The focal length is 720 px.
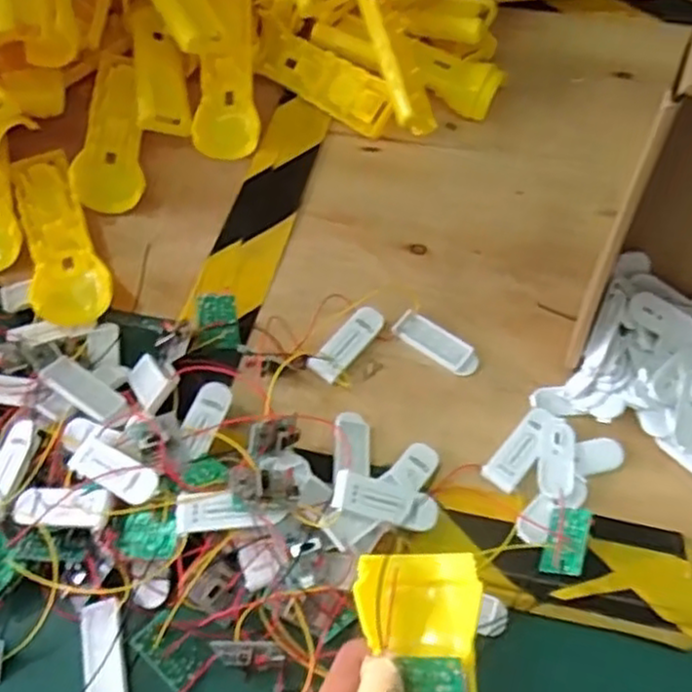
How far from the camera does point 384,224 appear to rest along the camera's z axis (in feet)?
1.694

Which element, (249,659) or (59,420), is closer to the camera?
(249,659)

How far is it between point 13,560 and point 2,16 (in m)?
0.378

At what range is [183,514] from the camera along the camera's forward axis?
0.377 metres

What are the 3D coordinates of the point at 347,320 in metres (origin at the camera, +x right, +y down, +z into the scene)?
(0.001, -0.017, 0.461)

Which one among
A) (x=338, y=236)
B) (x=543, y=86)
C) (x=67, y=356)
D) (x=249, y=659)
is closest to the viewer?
(x=249, y=659)

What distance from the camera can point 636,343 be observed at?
16.81 inches

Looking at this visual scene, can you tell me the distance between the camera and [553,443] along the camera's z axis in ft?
1.363

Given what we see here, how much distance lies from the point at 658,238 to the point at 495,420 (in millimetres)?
146

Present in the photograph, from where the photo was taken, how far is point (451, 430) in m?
0.432

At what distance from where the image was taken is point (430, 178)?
1.774 feet

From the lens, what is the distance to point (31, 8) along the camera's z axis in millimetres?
517

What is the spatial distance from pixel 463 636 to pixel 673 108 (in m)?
0.233

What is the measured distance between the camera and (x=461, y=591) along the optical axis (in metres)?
0.290

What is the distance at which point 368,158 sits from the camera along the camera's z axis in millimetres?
549

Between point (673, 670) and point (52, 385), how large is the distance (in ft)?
1.244

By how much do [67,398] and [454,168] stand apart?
0.323 metres

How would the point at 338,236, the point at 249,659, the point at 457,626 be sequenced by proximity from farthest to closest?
the point at 338,236, the point at 249,659, the point at 457,626

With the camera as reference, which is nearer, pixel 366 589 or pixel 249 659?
pixel 366 589

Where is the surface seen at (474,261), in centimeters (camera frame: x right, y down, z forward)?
(9.0, -5.9, 50.2)

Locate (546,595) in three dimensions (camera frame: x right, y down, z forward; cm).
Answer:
(10.6, 13.2, 38.0)

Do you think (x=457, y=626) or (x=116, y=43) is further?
(x=116, y=43)

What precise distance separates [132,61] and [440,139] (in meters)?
0.262
